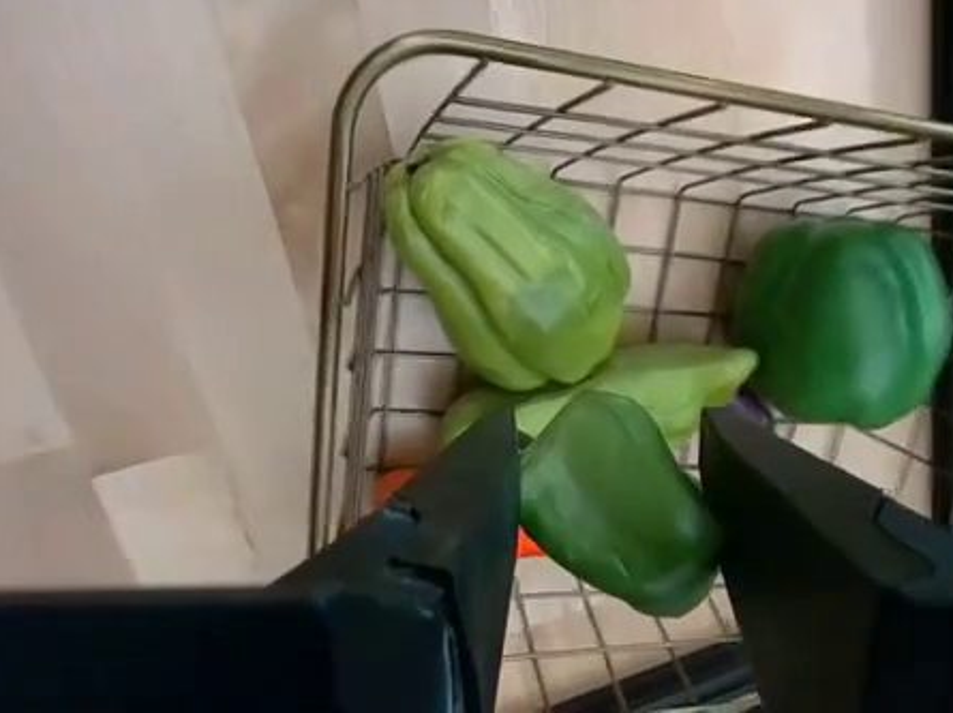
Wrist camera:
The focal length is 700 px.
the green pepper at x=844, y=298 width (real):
0.081 meters.
